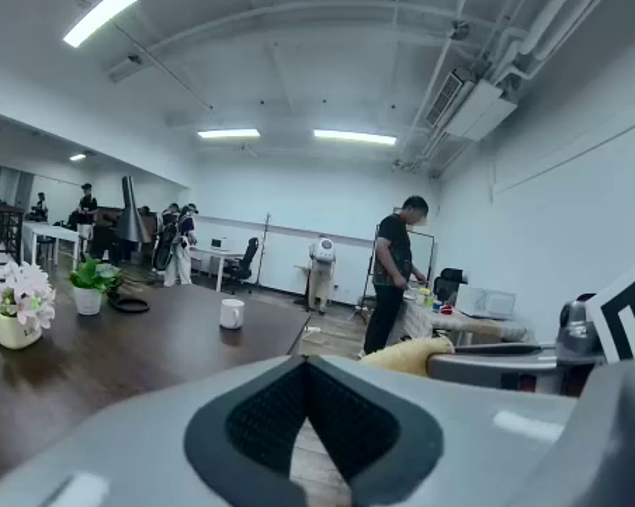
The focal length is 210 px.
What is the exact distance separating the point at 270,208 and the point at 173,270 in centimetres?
228.4

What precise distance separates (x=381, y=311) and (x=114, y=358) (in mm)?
1981

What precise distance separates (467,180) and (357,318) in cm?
298.6

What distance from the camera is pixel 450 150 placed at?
3248 mm

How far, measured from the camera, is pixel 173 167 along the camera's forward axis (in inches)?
151.90

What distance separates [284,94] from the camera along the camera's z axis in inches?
112.46

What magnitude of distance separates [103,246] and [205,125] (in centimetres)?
294.8

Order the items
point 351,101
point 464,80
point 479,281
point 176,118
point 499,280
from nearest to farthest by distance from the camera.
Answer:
point 464,80 < point 499,280 < point 479,281 < point 351,101 < point 176,118

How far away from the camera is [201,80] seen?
2485 millimetres

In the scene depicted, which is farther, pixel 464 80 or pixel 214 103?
pixel 214 103

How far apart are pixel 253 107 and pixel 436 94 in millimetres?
2868

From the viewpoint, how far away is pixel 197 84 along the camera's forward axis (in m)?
2.568

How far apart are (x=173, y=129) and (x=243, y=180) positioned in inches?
75.65

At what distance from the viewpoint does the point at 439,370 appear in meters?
0.145

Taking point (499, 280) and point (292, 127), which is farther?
point (292, 127)

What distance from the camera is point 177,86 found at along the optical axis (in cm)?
253.7

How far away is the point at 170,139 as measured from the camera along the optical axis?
140.51 inches

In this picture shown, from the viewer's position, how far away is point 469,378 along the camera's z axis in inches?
4.73

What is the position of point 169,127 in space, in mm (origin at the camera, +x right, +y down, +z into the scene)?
(-3036, -2652, 3425)

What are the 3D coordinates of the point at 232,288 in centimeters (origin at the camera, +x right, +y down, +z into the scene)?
(-165.9, 69.5, 393.5)

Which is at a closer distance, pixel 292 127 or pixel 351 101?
pixel 351 101

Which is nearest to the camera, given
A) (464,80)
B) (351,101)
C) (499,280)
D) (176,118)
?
(464,80)

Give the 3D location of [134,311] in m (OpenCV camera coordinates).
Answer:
(-0.676, 0.217, 0.615)
